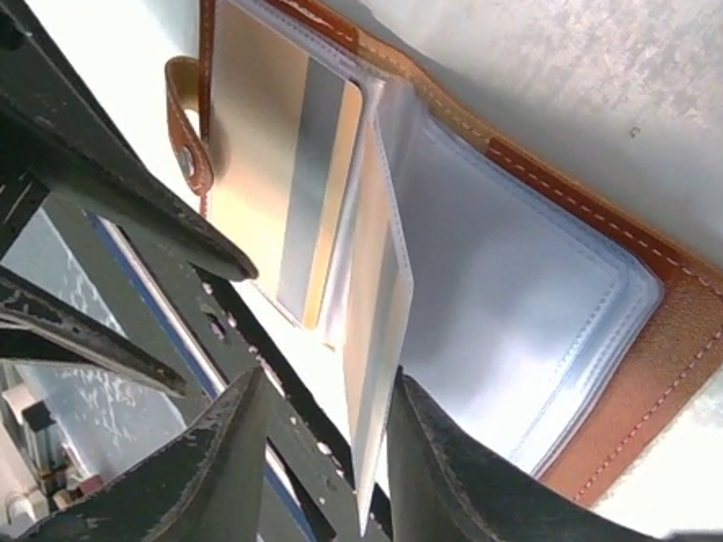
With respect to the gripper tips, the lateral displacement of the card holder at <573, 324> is 50 mm to the right.
